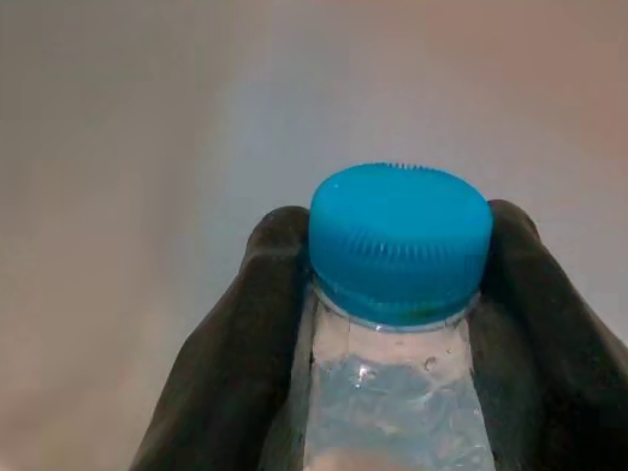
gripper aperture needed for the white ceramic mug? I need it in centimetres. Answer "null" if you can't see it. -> null
